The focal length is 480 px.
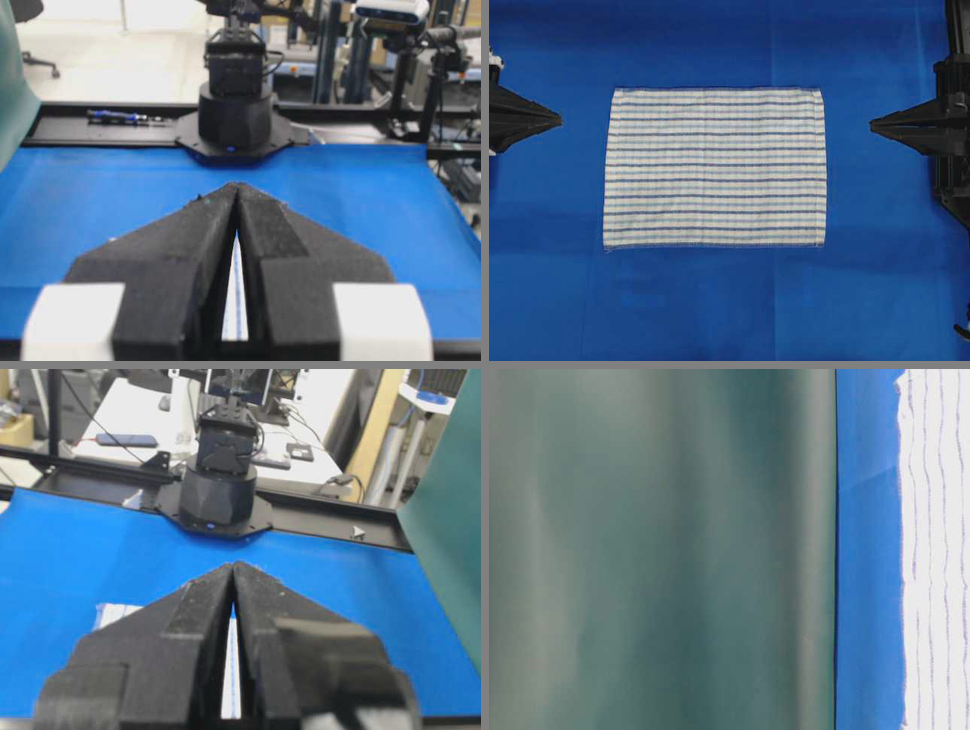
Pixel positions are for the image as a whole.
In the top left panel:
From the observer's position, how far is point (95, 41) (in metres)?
4.46

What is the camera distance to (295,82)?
2444 mm

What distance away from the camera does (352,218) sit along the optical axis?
0.14 meters

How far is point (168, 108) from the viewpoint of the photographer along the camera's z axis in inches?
38.48

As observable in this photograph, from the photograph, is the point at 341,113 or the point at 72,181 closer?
the point at 72,181

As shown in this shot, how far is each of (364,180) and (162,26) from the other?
419.3 centimetres

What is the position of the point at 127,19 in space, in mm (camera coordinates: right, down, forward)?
(-1001, -1516, 4570)

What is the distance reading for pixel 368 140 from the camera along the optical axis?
35.82 inches

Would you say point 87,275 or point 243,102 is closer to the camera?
point 87,275

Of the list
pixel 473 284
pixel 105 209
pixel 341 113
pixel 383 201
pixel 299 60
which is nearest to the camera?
pixel 473 284

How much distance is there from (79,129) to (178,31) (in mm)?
3982

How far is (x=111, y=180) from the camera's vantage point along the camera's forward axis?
2.469 feet

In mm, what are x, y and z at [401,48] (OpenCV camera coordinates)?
(283, -215, 795)

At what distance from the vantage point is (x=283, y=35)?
259.9 cm

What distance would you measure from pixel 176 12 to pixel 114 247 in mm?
4740

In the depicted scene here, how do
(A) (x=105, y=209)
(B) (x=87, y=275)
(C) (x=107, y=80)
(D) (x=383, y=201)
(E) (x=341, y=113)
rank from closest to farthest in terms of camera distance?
(B) (x=87, y=275)
(A) (x=105, y=209)
(D) (x=383, y=201)
(E) (x=341, y=113)
(C) (x=107, y=80)

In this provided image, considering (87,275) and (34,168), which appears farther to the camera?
(34,168)

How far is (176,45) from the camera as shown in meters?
4.37

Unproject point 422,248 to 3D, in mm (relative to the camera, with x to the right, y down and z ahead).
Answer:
(40, 15, 100)

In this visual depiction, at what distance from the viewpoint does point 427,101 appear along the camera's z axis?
897 millimetres

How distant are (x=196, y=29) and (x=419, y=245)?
4724 mm

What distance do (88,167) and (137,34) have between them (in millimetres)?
4212
